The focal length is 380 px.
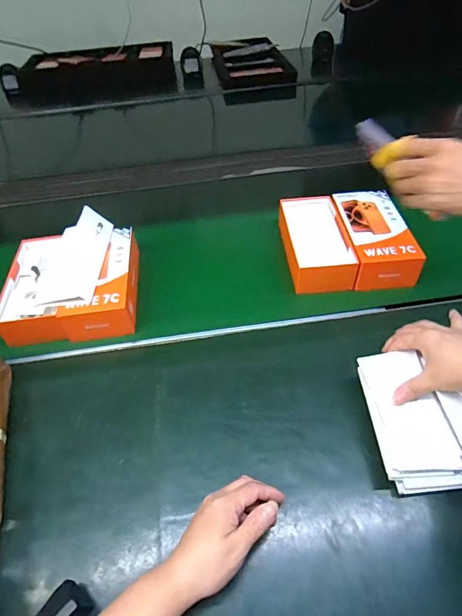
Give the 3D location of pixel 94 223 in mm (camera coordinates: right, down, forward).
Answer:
(-207, -129, 583)

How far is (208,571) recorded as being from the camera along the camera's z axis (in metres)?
0.317

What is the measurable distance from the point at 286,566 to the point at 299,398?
0.176m

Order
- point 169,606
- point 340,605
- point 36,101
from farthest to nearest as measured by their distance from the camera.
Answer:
1. point 36,101
2. point 340,605
3. point 169,606

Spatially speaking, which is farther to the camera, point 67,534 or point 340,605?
point 67,534

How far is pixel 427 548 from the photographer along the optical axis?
0.371 metres

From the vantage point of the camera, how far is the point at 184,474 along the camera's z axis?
42.1 cm

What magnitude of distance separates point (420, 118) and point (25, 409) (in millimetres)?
1579

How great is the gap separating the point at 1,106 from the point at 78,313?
1156mm

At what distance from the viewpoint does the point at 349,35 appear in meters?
1.406

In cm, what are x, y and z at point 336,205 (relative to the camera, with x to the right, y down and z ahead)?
(17.4, -16.9, 63.5)

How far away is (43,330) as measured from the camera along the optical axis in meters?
0.518

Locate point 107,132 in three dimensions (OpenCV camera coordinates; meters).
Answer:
(-0.414, -0.589, 1.291)

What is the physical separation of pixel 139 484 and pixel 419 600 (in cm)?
28.8

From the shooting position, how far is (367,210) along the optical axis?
2.029 feet

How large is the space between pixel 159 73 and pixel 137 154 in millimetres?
300

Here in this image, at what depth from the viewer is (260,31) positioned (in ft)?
4.445

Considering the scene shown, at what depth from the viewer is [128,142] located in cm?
131.6

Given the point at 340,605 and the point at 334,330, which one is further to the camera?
the point at 334,330

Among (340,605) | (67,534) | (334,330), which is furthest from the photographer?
(334,330)

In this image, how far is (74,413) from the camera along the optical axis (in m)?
0.447

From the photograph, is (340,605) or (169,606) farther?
(340,605)

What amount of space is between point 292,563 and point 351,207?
19.86 inches
